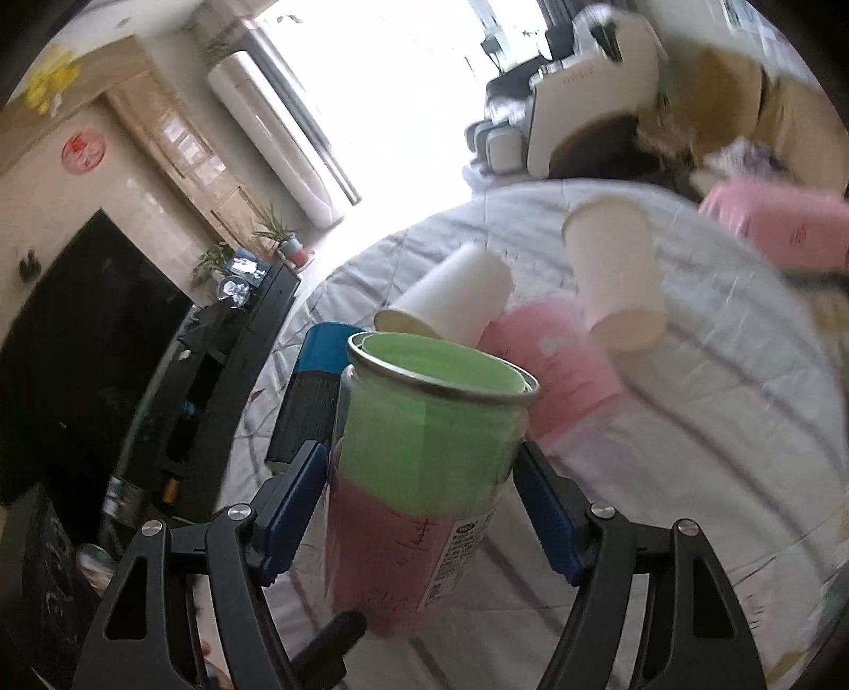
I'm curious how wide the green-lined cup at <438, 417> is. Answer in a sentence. From the image, the width of the green-lined cup at <438, 417> is estimated at 5.3 cm.
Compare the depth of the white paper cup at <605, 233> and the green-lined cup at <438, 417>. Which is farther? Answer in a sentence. From the camera's viewpoint, the farther of the white paper cup at <605, 233> and the green-lined cup at <438, 417> is the white paper cup.
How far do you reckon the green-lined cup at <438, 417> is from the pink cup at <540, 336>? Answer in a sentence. The real-world distance between the green-lined cup at <438, 417> and the pink cup at <540, 336> is approximately 9.5 cm.
